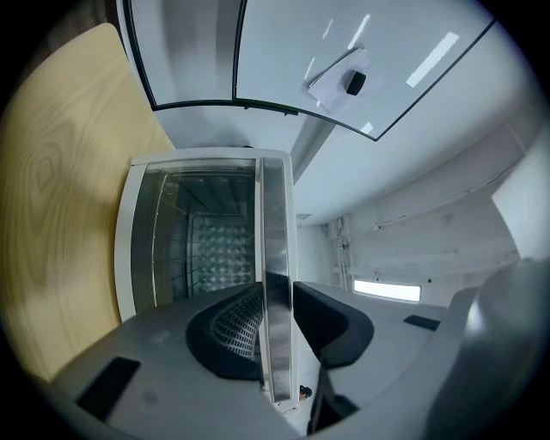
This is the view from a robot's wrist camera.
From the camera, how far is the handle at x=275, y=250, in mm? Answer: That's 127 mm.
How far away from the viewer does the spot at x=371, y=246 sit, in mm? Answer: 2118 mm.
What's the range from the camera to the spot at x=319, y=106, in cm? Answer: I'd estimate 48.9 cm.
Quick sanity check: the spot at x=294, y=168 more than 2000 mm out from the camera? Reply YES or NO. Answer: NO
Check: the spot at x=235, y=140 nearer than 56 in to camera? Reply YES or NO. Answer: YES
